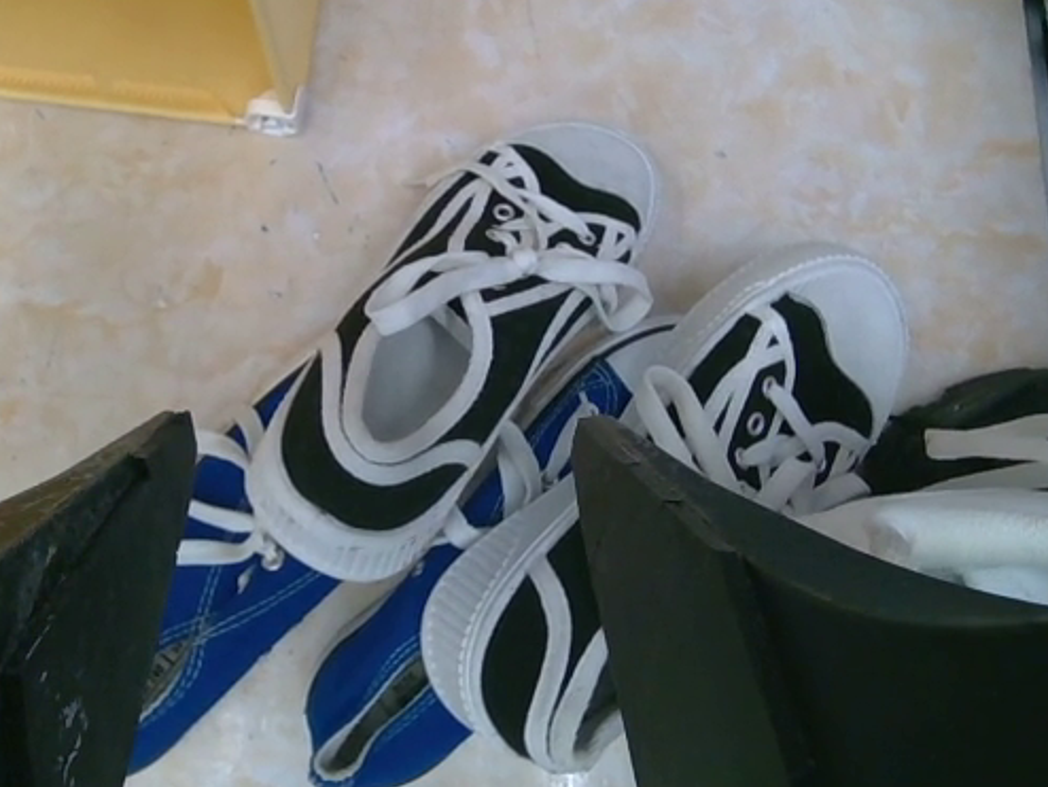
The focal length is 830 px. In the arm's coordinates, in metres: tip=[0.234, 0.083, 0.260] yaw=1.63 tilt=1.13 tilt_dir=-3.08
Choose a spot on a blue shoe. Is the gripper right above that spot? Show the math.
Blue shoe: at (238, 592)
Spot straight below the gripper: (388, 468)
Offset right in the picture ≈ -0.060 m
Offset up in the picture ≈ -0.044 m
Picture right, in the arm's axes = (cos(yaw), sin(yaw)) = (cos(1.63), sin(1.63)) = (-0.059, 0.998)
Picture up, in the arm's axes = (-sin(yaw), cos(yaw)) = (-0.998, -0.059)
Move = offset right × picture right + offset up × picture up = -0.060 × (-0.059, 0.998) + (-0.044) × (-0.998, -0.059) = (0.047, -0.057) m
Target = tip + move = (0.234, 0.083) + (0.047, -0.057) = (0.281, 0.026) m
Distance to move = √(0.047² + (-0.057)²) = 0.074 m
Lined up (within 0.02 m)? 0.074 ≥ 0.02, so no
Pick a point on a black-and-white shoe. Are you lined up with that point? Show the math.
Black-and-white shoe: at (516, 255)
Spot straight below the gripper: (388, 468)
Offset right in the picture ≈ 0.047 m
Offset up in the picture ≈ 0.082 m
Picture right, in the arm's axes = (cos(yaw), sin(yaw)) = (cos(1.63), sin(1.63)) = (-0.059, 0.998)
Picture up, in the arm's axes = (-sin(yaw), cos(yaw)) = (-0.998, -0.059)
Move = offset right × picture right + offset up × picture up = 0.047 × (-0.059, 0.998) + 0.082 × (-0.998, -0.059) = (-0.085, 0.042) m
Target = tip + move = (0.234, 0.083) + (-0.085, 0.042) = (0.149, 0.125) m
Distance to move = √((-0.085)² + 0.042²) = 0.095 m
Lined up (within 0.02 m)? 0.095 ≥ 0.02, so no
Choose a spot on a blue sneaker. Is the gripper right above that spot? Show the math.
Blue sneaker: at (378, 722)
Spot straight below the gripper: (388, 468)
Offset right in the picture ≈ -0.003 m
Offset up in the picture ≈ -0.089 m
Picture right, in the arm's axes = (cos(yaw), sin(yaw)) = (cos(1.63), sin(1.63)) = (-0.059, 0.998)
Picture up, in the arm's axes = (-sin(yaw), cos(yaw)) = (-0.998, -0.059)
Move = offset right × picture right + offset up × picture up = -0.003 × (-0.059, 0.998) + (-0.089) × (-0.998, -0.059) = (0.089, 0.002) m
Target = tip + move = (0.234, 0.083) + (0.089, 0.002) = (0.323, 0.085) m
Distance to move = √(0.089² + 0.002²) = 0.089 m
Lined up (within 0.02 m)? 0.089 ≥ 0.02, so no
